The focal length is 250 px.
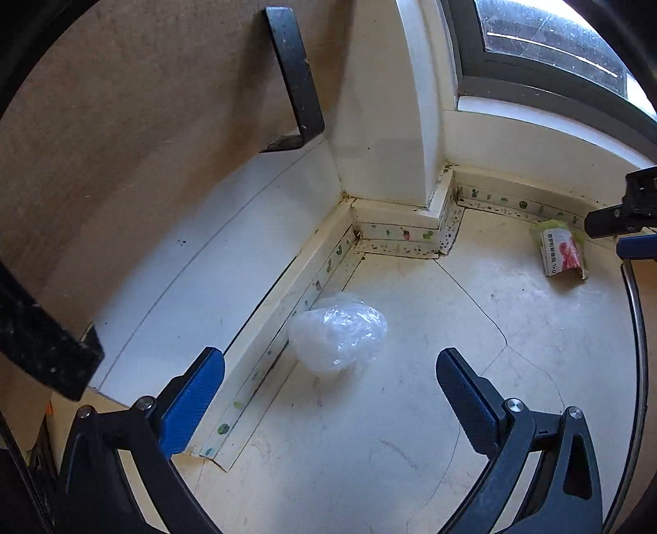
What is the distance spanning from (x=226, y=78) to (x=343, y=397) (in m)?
0.200

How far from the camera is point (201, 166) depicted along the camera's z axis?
0.311 ft

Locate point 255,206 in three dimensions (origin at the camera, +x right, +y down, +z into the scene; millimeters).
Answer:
(-49, -50, 165)

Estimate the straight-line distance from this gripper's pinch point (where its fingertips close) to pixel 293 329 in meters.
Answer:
0.045

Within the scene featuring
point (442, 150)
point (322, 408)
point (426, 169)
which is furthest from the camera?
point (442, 150)

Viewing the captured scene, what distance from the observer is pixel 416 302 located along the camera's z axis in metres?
0.201

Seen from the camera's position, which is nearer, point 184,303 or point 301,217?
point 184,303

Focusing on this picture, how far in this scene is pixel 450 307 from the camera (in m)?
0.189

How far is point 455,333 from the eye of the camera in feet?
0.567

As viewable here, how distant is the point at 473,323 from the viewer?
0.172 m

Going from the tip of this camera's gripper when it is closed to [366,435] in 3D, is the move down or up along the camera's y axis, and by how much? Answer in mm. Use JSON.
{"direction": "down", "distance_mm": 70}

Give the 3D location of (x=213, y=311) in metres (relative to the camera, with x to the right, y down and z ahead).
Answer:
(-0.075, 0.022, 0.156)

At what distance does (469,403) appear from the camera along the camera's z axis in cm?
7.3

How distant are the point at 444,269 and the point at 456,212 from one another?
8.7 centimetres

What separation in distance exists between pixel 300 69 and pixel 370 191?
15.6 cm

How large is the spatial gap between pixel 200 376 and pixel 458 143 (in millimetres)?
314

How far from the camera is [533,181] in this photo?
20.4 cm

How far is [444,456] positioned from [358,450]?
0.190 ft

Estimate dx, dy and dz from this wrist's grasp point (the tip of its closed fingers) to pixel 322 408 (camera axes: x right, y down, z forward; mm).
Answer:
(-3, 58, 35)

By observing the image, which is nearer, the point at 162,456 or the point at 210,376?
the point at 162,456

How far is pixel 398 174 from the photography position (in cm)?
20.5

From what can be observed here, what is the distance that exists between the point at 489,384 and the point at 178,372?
0.172m

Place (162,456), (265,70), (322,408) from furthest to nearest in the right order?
1. (322,408)
2. (265,70)
3. (162,456)

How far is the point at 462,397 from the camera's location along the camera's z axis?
79mm

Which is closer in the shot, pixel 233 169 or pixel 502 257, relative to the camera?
pixel 233 169

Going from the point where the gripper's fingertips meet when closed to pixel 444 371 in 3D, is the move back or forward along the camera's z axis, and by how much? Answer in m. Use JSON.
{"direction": "back", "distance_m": 0.035}

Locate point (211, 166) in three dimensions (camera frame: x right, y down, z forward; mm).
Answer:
(-53, -52, 101)
